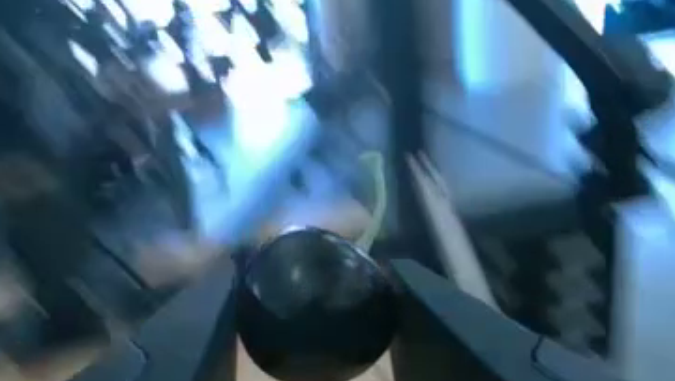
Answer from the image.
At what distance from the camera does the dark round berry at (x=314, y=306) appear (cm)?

The estimated depth of the dark round berry at (x=314, y=306) from the camera is 9.6 cm.

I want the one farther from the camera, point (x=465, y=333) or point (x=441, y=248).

Of point (x=465, y=333) and point (x=441, y=248), the one with the larger depth is point (x=441, y=248).

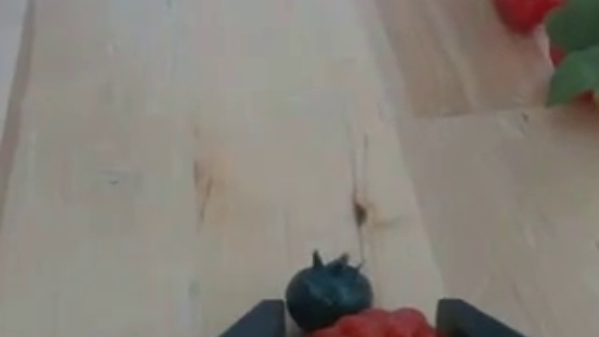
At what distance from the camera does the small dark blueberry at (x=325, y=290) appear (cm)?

The estimated depth of the small dark blueberry at (x=325, y=290) from the camera is 9.9 cm.

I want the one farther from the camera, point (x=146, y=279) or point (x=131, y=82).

Of point (x=146, y=279) and point (x=131, y=82), the one with the larger depth is point (x=131, y=82).

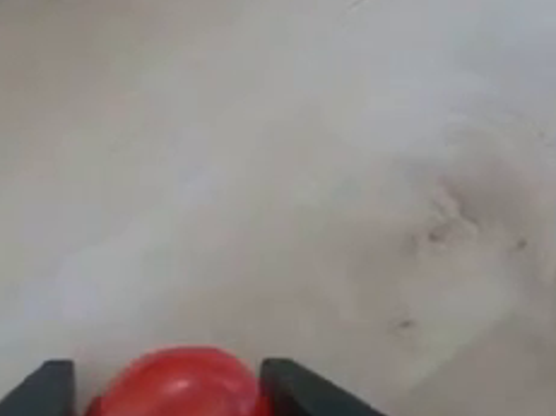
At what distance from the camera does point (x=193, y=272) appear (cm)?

The estimated depth of point (x=193, y=272) from the camera is 10.7 cm.

